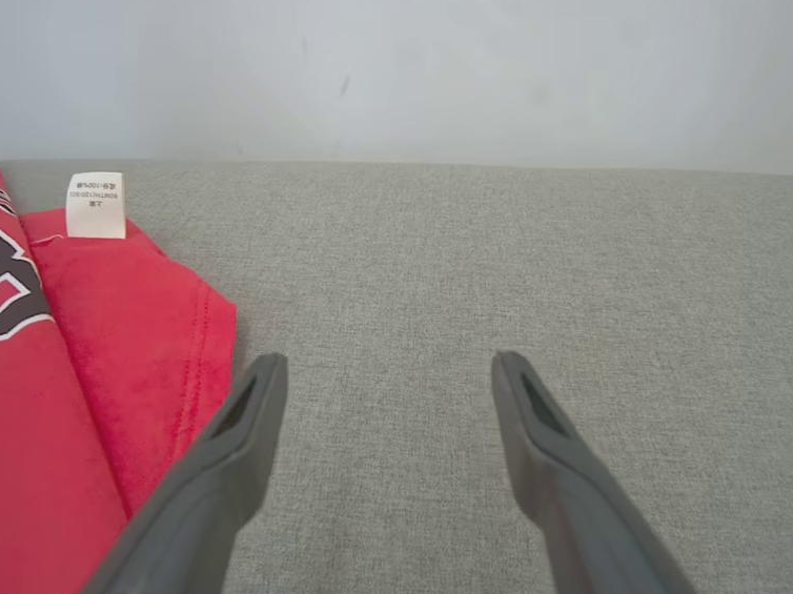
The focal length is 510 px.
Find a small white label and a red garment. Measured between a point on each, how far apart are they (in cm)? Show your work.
Small white label: pixel (96, 191), depth ≈ 22.9 cm
Red garment: pixel (142, 315), depth ≈ 20.9 cm
Difference across the image ≈ 6.6 cm
Depth difference = 22.9 - 20.9 = 2.0 cm
Total distance = √(difference across the image² + depth difference²) = √(6.6² + 2.0²) = 6.9 cm
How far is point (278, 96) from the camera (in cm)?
46.4
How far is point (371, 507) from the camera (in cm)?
17.8
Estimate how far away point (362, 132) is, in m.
0.479
